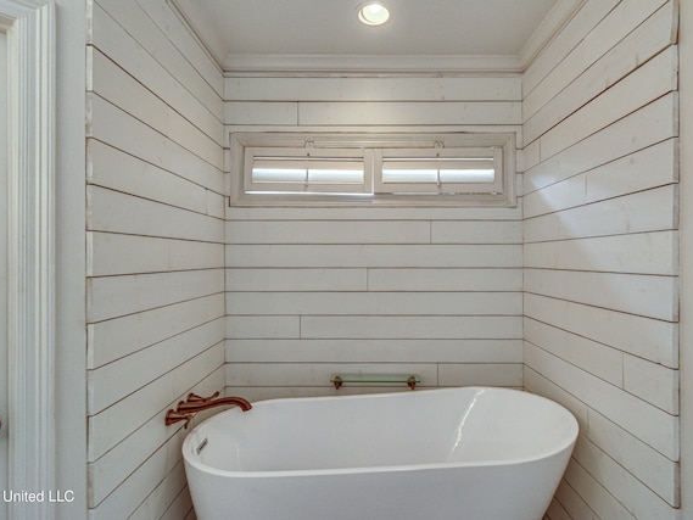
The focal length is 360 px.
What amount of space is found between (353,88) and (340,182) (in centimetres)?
51

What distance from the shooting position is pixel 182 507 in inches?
59.8

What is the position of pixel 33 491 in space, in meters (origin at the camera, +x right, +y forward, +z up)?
(-0.79, 0.93, -0.59)

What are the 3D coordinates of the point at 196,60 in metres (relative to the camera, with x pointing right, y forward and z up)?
(-0.67, 1.64, 0.90)

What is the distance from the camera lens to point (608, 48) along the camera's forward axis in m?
1.25

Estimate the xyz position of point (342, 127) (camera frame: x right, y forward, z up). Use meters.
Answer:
(-0.02, 1.96, 0.73)

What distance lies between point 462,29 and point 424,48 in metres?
0.21

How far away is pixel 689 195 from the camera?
0.95 m

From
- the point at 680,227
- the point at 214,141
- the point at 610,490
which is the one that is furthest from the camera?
the point at 214,141

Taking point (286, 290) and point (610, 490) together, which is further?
point (286, 290)

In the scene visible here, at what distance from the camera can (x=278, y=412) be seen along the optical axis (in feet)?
5.58

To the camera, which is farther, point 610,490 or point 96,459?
point 610,490

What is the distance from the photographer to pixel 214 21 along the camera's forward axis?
5.48 ft

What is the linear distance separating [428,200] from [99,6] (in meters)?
1.53

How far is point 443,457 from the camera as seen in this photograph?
171 centimetres

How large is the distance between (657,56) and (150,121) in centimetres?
163

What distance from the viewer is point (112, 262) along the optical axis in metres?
1.08

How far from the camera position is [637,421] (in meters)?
1.11

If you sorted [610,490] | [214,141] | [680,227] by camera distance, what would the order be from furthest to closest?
1. [214,141]
2. [610,490]
3. [680,227]

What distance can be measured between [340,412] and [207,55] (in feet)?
6.06

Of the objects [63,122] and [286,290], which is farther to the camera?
[286,290]

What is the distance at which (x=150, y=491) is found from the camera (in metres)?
1.27

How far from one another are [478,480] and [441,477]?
125 mm
